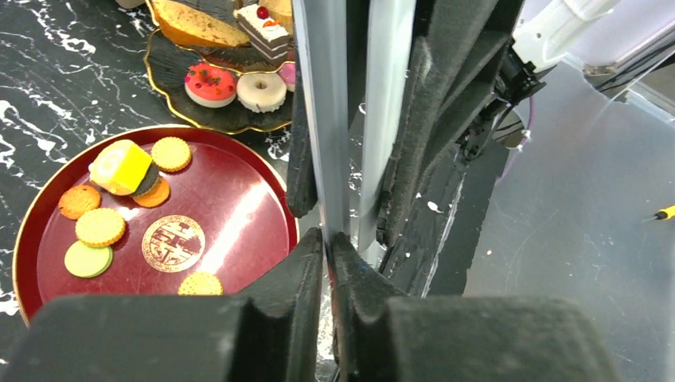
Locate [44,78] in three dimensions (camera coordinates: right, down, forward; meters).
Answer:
(-0.383, -0.155, 0.453)

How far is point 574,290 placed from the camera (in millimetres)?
536

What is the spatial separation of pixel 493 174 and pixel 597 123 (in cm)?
31.3

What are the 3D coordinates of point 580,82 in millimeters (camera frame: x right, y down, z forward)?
(533, -239, 726)

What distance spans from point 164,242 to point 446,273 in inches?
14.88

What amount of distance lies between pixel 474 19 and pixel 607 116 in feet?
2.743

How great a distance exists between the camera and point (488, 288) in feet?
1.637

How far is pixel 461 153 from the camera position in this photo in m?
0.576

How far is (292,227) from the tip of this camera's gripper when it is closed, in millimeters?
303

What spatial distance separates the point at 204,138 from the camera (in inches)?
18.20

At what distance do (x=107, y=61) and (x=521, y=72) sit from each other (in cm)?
59.1

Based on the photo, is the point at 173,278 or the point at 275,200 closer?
the point at 173,278

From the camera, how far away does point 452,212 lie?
53.1 cm

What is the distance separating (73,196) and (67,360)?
18.28 inches

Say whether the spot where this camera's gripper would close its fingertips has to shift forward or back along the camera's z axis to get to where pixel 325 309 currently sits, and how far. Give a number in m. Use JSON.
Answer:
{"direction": "forward", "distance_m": 0.283}

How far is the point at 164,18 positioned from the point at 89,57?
24.5 centimetres

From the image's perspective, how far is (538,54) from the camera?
18.10 inches

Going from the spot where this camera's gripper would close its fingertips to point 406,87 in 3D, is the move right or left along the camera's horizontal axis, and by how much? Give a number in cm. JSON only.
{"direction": "right", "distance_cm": 2.1}

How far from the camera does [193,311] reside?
0.033 m

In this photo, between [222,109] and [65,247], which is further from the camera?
[222,109]

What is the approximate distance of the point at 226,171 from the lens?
0.465m

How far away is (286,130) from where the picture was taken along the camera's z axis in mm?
512

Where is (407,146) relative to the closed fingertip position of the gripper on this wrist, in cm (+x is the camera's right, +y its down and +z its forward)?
(2.3, -3.1, -5.7)

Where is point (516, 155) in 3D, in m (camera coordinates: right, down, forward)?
(0.327, -0.069, 0.605)

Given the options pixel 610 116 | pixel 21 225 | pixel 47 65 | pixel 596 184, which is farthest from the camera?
pixel 610 116

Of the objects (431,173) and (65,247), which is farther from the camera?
(431,173)

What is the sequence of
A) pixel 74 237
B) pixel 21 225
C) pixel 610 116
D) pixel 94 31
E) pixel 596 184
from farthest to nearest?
pixel 610 116
pixel 596 184
pixel 94 31
pixel 74 237
pixel 21 225
